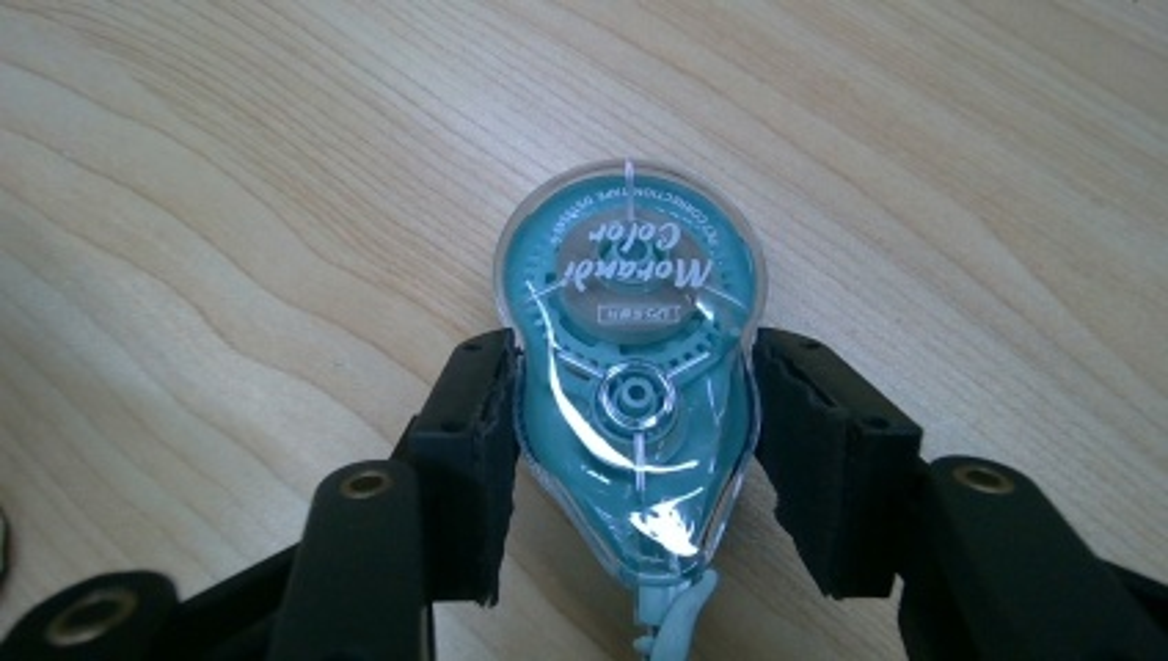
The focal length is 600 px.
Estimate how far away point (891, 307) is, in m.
0.132
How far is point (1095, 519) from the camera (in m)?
0.119
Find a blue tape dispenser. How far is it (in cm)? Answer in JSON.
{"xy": [629, 279], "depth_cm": 9.5}
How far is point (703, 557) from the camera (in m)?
0.082
